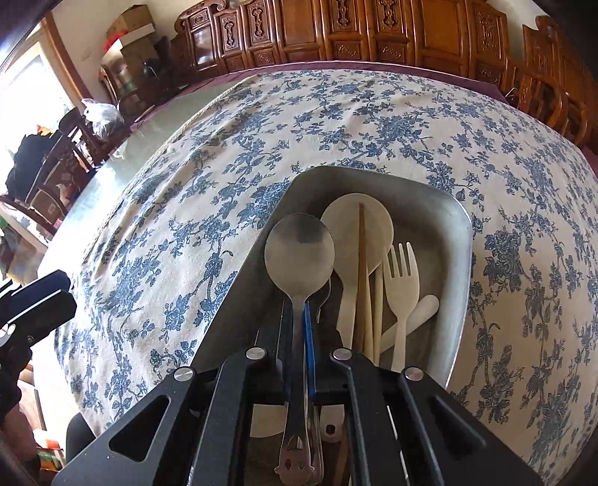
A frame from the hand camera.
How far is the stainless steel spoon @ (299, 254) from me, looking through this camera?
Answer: 13.8 centimetres.
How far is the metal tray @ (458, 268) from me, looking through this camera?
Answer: 11.6 centimetres.
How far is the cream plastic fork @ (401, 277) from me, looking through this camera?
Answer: 14.5 centimetres.
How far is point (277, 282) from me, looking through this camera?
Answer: 13.4 centimetres.
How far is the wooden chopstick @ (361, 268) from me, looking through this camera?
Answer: 14.9 centimetres.
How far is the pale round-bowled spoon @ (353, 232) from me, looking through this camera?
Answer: 15.9 centimetres.
